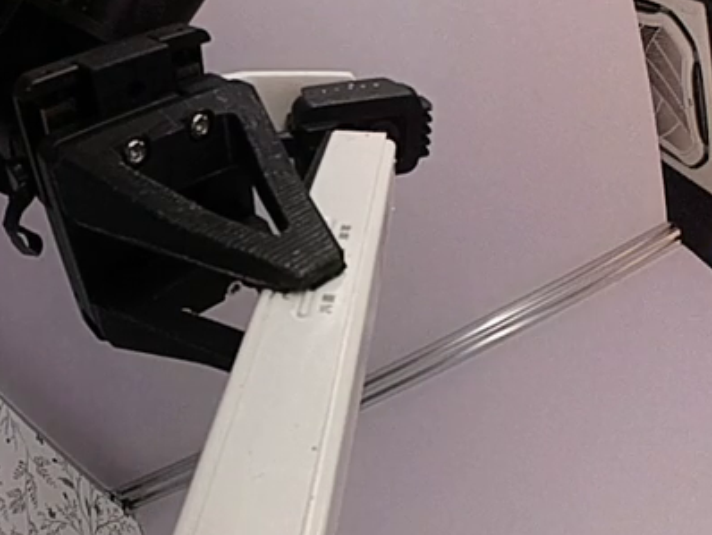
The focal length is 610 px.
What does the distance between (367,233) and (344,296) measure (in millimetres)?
24

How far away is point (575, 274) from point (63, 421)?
0.772m

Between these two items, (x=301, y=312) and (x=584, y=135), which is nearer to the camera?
(x=301, y=312)

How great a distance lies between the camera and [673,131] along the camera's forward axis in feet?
8.613

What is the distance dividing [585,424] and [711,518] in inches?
7.95

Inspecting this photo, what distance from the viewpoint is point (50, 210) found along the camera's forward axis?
0.553 ft

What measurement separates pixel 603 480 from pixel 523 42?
51.2cm

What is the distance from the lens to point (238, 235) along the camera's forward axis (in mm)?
137

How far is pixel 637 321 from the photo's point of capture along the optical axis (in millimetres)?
789

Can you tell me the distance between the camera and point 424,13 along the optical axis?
61.8 centimetres

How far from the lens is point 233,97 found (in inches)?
6.73

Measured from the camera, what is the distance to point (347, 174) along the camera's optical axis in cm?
17.2

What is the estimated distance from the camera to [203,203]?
0.172 metres

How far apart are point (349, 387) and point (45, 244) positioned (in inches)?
24.93

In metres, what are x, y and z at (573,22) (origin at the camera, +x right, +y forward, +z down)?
(0.262, 0.662, -0.293)

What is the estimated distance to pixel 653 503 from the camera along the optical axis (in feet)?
1.935

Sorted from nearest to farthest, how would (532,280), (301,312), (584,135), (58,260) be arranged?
(301,312) < (58,260) < (584,135) < (532,280)

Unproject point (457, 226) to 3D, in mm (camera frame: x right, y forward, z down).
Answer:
(129, 774, -53)

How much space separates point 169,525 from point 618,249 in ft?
2.591

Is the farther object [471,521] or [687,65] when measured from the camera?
[687,65]

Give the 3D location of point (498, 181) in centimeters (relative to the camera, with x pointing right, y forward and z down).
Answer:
(18.0, 75.3, -10.9)

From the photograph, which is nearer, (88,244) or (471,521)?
(88,244)

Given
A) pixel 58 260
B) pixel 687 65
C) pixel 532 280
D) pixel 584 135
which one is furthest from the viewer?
pixel 687 65
